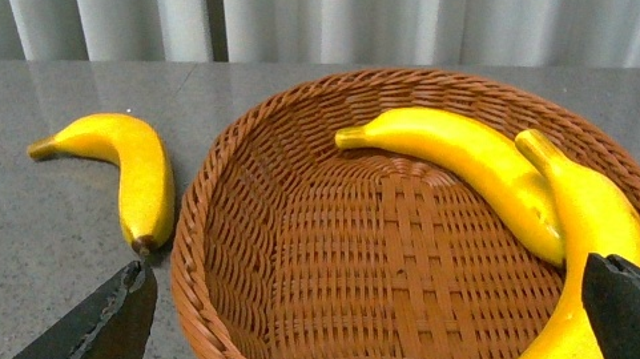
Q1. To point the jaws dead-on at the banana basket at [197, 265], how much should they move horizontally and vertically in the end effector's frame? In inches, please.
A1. Left by 2.3 inches, then down by 3.7 inches

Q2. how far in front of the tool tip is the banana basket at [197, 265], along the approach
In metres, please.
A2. 0.105 metres

